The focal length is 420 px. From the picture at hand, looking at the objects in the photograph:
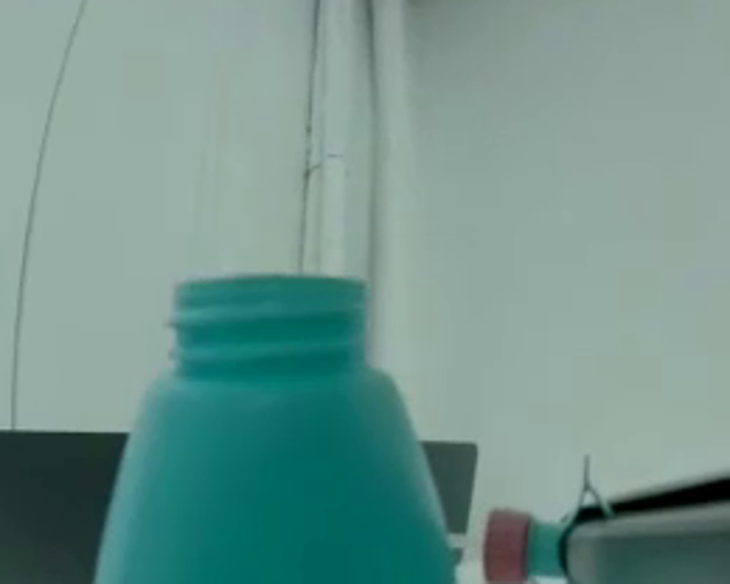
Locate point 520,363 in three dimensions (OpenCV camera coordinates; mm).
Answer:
(361, 149, 985)

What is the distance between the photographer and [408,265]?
1.03m

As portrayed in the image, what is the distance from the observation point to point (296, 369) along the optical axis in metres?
0.07

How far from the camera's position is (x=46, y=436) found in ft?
0.90

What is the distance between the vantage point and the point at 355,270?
1.02m

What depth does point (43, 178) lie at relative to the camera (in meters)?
0.54

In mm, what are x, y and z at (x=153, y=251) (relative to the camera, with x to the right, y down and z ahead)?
(-333, -82, 654)

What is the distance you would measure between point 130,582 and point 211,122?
87.1 cm

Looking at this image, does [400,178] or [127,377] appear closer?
[127,377]

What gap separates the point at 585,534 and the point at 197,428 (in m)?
0.12

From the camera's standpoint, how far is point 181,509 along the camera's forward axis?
54 mm

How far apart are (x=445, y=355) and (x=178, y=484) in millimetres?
1083

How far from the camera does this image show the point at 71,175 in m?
0.57

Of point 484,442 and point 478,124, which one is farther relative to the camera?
point 478,124

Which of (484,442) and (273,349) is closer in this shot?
(273,349)

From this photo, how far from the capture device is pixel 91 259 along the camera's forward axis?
0.57m

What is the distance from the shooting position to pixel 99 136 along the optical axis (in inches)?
24.49

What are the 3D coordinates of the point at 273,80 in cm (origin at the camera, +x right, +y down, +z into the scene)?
(-17.8, -47.3, 94.8)

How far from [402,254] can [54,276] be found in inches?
28.56

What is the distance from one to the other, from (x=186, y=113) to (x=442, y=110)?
2.734ft

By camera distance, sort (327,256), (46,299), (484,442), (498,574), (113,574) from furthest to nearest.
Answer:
(484,442)
(327,256)
(46,299)
(498,574)
(113,574)

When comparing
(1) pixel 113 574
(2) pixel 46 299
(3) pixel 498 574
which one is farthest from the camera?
(2) pixel 46 299

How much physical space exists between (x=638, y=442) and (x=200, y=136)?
1007mm
